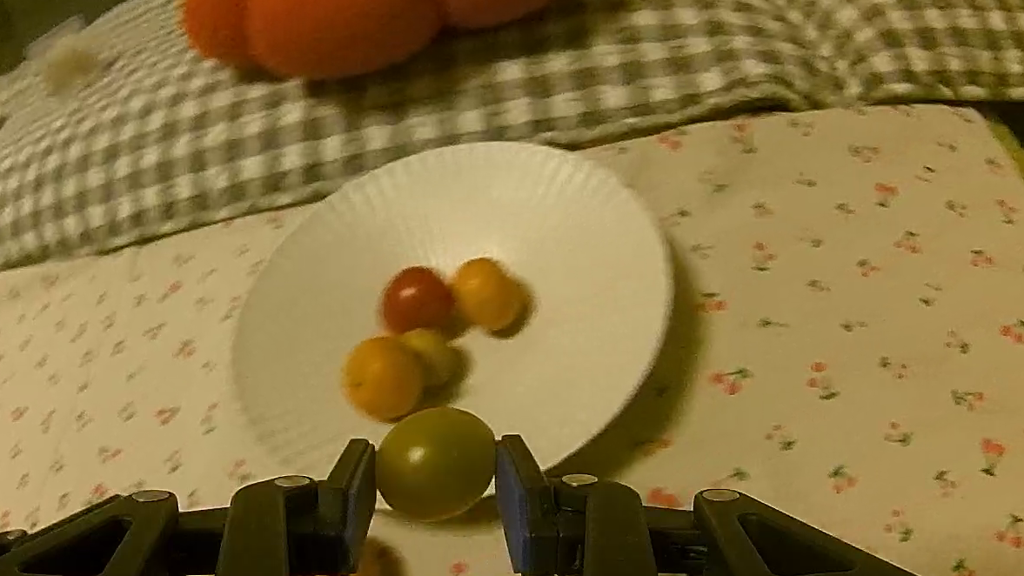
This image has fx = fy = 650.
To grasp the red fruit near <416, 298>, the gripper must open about 0.034 m.
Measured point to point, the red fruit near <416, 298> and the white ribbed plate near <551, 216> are 0.081 m apart.
